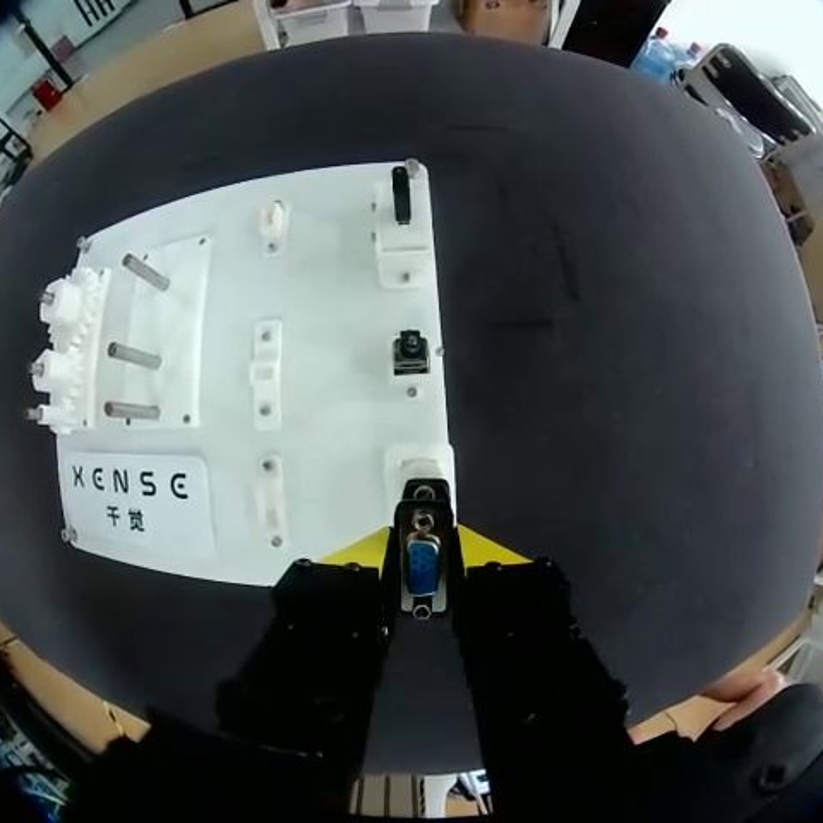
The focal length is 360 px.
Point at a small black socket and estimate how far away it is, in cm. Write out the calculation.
Position in the image: (410, 352)
Edge pixels: (409, 329), (412, 372)
Apparent size = √((412 − 409)² + (372 − 329)²) = 43 px
Actual size ≈ 2.0 cm
Distance = focal length × actual size ÷ apparent size = 360 × 2.0 ÷ 43 = 16.7 cm
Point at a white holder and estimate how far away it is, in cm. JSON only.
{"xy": [403, 251], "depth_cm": 17.1}
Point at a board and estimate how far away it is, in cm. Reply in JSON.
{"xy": [342, 431], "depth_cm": 18.0}
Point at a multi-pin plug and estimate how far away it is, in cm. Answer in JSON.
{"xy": [422, 571], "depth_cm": 9.6}
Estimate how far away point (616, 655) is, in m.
0.192
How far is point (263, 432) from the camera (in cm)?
17.6
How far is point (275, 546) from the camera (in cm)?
17.1
